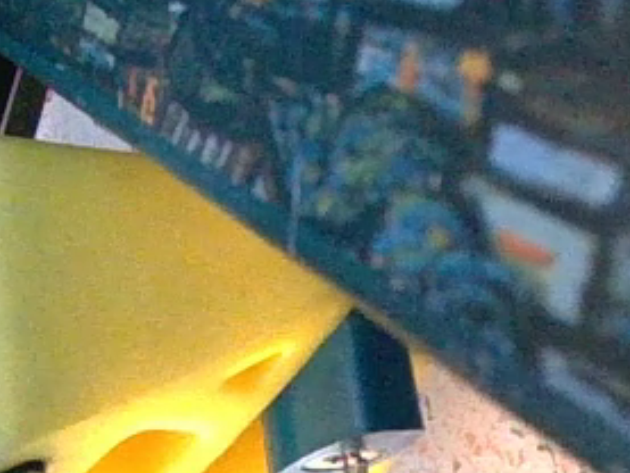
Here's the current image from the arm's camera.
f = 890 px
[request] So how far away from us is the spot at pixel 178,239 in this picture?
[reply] Somewhere near 0.089 meters.
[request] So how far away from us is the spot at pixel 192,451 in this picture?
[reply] Somewhere near 0.093 meters.
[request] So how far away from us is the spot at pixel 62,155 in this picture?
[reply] Somewhere near 0.090 meters.
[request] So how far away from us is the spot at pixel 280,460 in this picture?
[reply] Somewhere near 0.100 meters.
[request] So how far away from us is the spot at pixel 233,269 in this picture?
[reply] Somewhere near 0.089 meters.
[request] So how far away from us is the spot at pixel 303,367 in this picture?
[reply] Somewhere near 0.097 meters.
